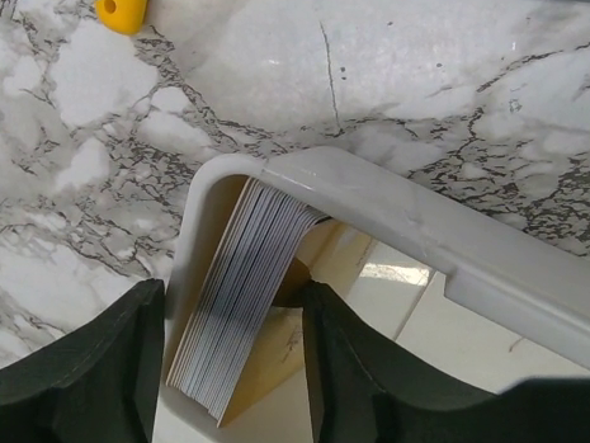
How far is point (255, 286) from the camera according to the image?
137 millimetres

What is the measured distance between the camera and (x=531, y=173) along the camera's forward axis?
157 millimetres

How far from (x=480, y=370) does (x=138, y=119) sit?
0.163 metres

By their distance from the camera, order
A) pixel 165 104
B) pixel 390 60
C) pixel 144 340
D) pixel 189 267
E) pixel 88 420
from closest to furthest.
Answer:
pixel 88 420
pixel 144 340
pixel 189 267
pixel 390 60
pixel 165 104

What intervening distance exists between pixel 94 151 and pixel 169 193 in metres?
0.042

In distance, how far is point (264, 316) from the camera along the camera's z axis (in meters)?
0.141

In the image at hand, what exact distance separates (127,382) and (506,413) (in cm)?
8.2

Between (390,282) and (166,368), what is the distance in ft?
0.274

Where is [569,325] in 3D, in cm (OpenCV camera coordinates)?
(5.6, 2.1, 10.5)

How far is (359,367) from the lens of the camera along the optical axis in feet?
0.273

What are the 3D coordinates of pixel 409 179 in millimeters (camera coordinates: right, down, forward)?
(38, -14, 170)

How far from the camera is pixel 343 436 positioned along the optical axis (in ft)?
0.293

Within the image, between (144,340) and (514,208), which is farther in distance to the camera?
(514,208)

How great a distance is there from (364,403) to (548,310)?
57mm

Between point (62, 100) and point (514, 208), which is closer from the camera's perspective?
point (514, 208)

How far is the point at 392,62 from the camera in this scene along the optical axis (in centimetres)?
16.1

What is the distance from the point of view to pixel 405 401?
0.062 metres

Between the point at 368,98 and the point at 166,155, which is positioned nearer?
the point at 368,98

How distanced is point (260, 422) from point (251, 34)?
134mm

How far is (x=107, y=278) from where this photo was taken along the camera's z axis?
0.791ft

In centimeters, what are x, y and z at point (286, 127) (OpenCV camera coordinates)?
(-0.3, -3.4, 18.1)

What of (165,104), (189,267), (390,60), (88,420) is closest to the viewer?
(88,420)

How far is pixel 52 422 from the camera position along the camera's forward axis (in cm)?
6.3
